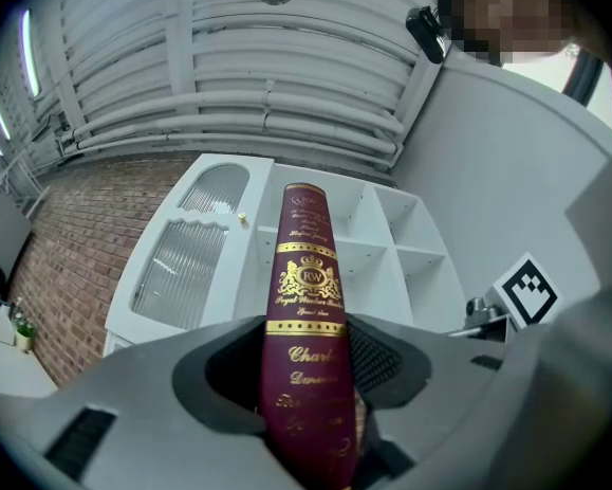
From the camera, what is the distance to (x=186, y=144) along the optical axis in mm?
1051

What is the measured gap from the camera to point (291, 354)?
8.0 centimetres

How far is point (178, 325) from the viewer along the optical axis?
0.786 feet

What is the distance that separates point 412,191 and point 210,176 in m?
1.356

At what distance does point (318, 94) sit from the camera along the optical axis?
3.346 ft

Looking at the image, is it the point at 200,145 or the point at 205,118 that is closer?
the point at 205,118

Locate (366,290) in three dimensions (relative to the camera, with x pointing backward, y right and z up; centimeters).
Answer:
(-53.8, 21.3, -16.2)

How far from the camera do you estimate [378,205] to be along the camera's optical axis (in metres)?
0.557

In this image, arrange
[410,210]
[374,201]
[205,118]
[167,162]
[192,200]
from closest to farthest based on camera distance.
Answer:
1. [192,200]
2. [374,201]
3. [410,210]
4. [205,118]
5. [167,162]

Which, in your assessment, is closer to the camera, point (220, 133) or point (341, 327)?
point (341, 327)

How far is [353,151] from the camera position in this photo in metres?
1.118

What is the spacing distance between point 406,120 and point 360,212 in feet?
3.470

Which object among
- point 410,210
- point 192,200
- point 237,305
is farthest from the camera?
point 410,210

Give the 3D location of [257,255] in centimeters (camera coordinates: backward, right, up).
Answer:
(-49.9, -15.6, -3.5)

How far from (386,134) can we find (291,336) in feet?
5.105

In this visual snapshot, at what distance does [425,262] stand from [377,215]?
0.905ft

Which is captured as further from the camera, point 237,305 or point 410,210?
point 410,210

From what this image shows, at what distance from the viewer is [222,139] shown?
101.2 cm

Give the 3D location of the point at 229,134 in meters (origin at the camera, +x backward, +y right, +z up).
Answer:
(-0.986, -0.576, 0.830)

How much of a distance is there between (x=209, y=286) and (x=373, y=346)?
323 millimetres

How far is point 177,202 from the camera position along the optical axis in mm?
375

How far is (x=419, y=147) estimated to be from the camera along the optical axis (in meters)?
0.996

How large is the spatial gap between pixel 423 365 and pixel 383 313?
45.3 cm
